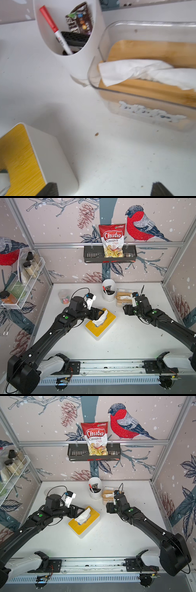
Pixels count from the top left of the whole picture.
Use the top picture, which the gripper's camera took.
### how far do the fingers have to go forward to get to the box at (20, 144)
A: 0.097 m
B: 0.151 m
A

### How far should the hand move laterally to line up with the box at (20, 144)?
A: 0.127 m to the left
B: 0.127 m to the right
A

